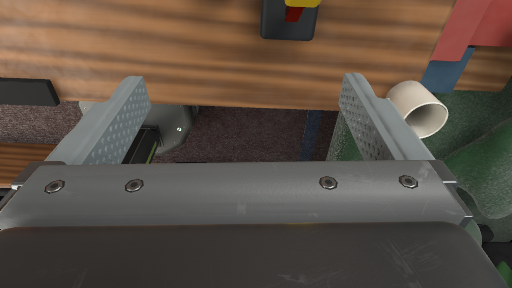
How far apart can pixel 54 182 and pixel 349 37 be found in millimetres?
586

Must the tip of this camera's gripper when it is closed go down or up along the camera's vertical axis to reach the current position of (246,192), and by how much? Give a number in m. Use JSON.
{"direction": "down", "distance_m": 0.043}

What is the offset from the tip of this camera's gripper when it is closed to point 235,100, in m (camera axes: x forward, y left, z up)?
(0.487, 0.041, 0.070)

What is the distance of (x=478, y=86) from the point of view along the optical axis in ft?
3.229

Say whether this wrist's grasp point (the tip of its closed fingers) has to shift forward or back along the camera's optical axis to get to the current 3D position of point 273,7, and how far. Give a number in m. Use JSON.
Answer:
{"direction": "forward", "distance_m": 0.317}

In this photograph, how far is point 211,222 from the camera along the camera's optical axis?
66mm

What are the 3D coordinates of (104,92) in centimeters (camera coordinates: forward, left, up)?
(63.3, 34.3, 11.6)

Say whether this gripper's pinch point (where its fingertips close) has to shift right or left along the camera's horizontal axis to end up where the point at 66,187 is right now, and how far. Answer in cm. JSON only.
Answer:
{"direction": "left", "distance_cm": 4.2}

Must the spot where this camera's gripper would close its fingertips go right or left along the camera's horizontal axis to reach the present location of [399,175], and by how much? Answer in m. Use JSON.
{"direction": "right", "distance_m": 0.045}

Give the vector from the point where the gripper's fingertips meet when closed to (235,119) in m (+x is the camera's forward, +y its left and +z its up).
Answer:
(1.434, 0.110, 0.109)

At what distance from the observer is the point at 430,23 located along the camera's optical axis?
54.3 cm

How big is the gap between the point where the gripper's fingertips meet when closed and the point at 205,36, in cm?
44.5

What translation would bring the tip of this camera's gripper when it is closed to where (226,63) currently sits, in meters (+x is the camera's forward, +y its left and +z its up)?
(0.431, 0.056, 0.139)

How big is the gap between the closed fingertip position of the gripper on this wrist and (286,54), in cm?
45.2

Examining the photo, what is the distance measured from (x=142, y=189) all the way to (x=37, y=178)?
0.030 metres

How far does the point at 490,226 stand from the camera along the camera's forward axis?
152.8 centimetres

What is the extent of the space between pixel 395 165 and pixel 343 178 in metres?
0.016

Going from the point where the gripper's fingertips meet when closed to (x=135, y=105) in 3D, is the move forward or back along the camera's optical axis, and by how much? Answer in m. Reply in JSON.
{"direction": "back", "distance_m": 0.018}

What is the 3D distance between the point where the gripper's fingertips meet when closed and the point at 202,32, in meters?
0.445

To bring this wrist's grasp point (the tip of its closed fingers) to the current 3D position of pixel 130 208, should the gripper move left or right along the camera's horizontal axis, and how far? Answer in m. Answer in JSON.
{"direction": "left", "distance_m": 0.023}
